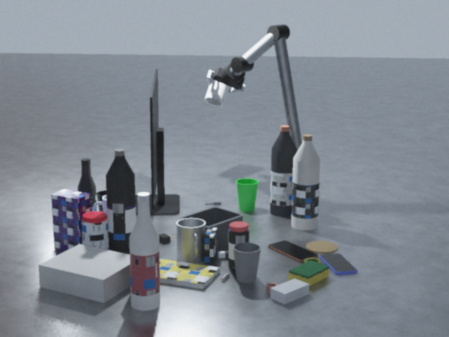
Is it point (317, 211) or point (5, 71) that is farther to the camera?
point (5, 71)

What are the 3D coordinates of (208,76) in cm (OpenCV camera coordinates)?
(-5.9, -34.0, 301.1)

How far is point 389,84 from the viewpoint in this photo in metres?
5.490

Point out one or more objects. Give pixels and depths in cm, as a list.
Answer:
- bottle [144, 259]: 204.1 cm
- mug [216, 93]: 309.2 cm

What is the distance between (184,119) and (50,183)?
130.2 centimetres

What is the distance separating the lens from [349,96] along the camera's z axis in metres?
5.046

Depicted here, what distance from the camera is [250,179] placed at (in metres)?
2.887

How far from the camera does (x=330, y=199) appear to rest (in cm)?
299.5

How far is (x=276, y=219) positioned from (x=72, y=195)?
28.48 inches

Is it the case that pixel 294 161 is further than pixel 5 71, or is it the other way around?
pixel 5 71

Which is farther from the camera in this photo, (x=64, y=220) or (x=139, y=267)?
(x=64, y=220)

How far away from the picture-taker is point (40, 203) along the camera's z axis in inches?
115.08

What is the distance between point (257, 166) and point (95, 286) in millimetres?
1445

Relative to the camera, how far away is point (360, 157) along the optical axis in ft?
11.790

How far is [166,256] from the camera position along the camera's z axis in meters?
2.439

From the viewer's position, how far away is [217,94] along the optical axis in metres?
3.093

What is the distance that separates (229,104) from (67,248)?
243.2 cm

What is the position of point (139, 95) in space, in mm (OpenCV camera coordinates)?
(-526, -456, 5043)
